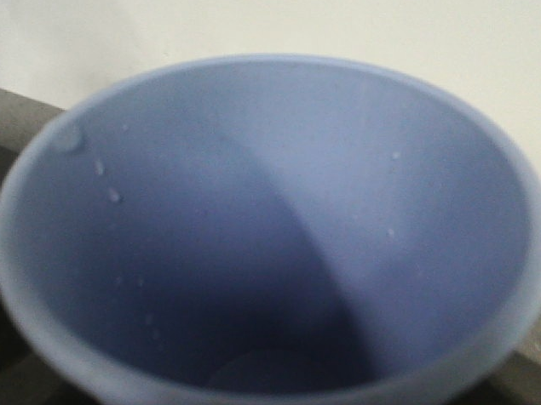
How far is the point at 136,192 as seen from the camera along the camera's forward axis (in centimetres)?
9.5

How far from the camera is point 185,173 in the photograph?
0.338 feet

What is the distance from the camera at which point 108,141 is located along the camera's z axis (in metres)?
0.086

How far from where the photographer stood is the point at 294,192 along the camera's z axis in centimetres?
11.6

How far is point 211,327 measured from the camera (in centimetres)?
13.3

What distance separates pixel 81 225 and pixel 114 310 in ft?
0.067

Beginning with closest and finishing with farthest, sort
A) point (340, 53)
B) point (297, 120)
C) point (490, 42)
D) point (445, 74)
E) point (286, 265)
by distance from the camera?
point (297, 120) → point (286, 265) → point (490, 42) → point (445, 74) → point (340, 53)

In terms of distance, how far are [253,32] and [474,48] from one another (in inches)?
7.45

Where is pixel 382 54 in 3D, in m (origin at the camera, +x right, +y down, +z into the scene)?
(0.094, -0.125, 0.348)

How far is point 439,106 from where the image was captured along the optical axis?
0.089 meters

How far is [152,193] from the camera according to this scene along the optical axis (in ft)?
0.322

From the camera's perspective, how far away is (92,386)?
2.41 inches

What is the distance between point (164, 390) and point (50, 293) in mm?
24

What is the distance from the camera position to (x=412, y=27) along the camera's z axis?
328 millimetres

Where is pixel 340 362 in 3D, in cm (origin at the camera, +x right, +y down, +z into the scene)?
(2.2, 4.9, 13.1)

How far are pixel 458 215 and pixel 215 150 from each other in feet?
0.191

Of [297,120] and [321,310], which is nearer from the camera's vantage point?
[297,120]

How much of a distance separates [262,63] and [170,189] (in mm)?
38

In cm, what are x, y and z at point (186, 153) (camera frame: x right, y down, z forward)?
(-2.1, -1.2, 10.1)

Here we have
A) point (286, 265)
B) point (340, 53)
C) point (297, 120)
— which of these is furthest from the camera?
point (340, 53)

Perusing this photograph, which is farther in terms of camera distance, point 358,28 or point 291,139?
point 358,28

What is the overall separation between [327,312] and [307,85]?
0.232 ft

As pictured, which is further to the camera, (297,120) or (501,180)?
(297,120)
